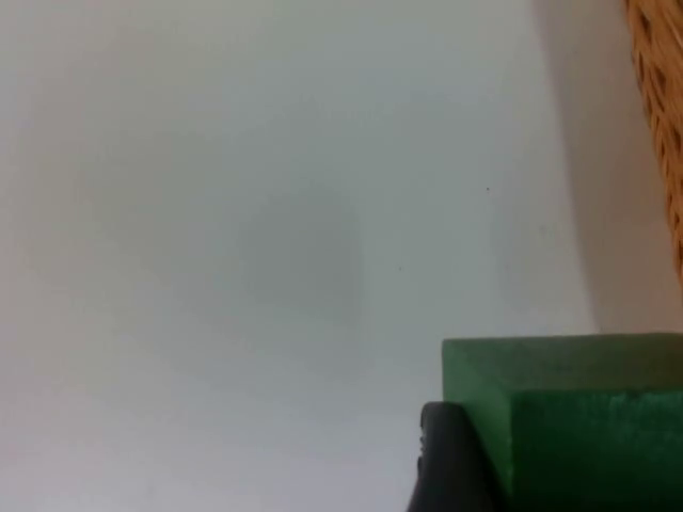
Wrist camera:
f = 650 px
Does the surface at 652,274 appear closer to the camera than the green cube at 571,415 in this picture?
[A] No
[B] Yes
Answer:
[A] No
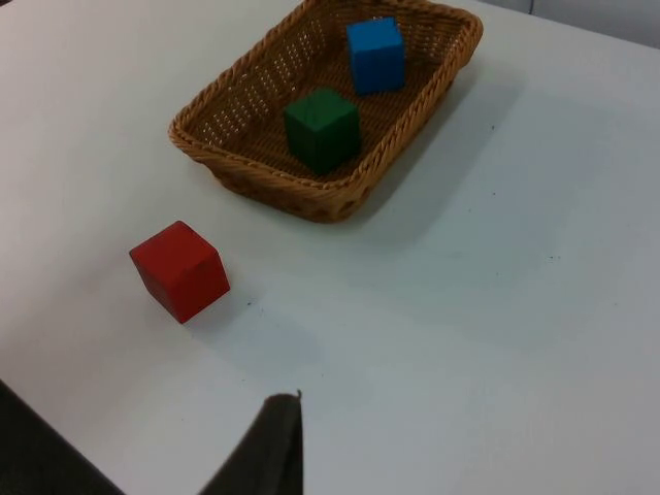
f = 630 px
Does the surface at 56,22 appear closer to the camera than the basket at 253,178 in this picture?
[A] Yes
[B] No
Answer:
[B] No
